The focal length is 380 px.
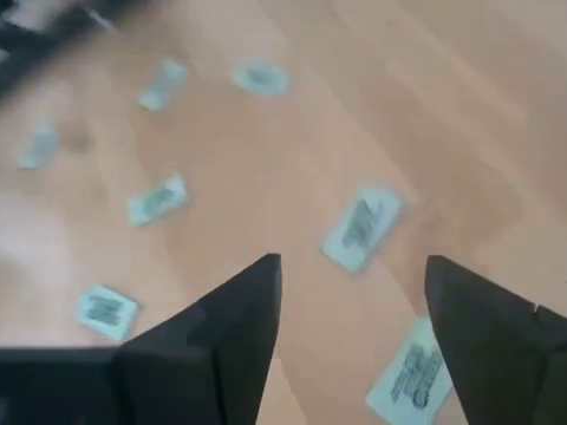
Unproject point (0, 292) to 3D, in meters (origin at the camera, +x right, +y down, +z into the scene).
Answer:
(-0.263, 0.075, 0.381)

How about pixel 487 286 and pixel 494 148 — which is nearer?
pixel 487 286

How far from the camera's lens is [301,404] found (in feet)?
0.739

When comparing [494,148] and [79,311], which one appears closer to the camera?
[494,148]

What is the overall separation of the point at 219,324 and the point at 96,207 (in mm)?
341

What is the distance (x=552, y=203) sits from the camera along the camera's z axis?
20.4cm

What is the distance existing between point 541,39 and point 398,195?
5.69 inches

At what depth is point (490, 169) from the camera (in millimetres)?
226

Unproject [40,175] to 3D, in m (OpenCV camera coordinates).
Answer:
(-0.253, -0.039, 0.423)

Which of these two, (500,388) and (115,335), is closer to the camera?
(500,388)

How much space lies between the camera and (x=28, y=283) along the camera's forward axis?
36.9 centimetres

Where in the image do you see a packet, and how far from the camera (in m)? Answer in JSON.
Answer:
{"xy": [360, 228], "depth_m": 0.249}

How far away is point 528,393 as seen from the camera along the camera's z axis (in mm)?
58

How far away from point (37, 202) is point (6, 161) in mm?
97

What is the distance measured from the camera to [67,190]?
1.294ft

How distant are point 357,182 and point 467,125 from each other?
81mm

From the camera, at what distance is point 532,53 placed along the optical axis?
24.0 centimetres

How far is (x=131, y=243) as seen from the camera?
331mm
